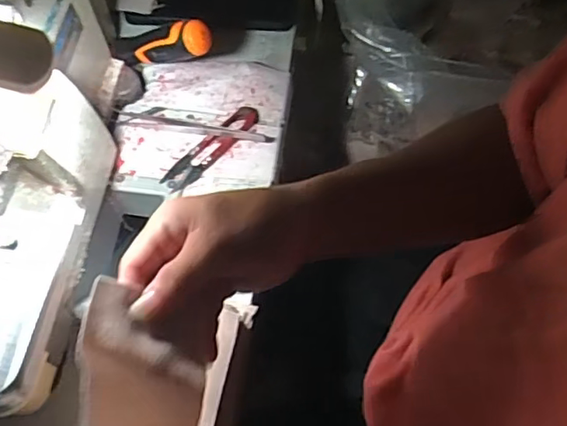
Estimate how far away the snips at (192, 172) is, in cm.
49.8
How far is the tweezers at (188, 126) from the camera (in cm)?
50.3
